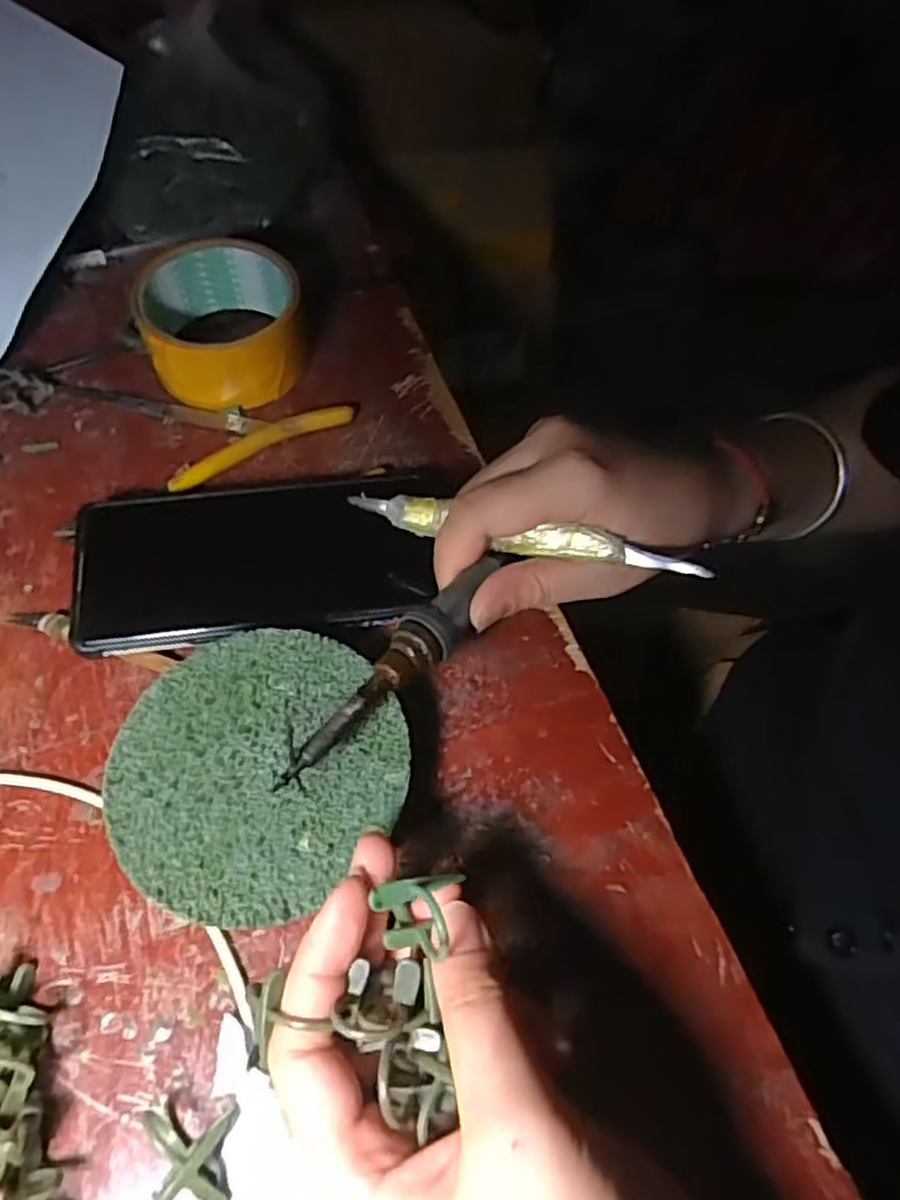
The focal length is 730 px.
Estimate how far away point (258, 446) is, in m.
0.38
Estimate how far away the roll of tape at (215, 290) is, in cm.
40.7
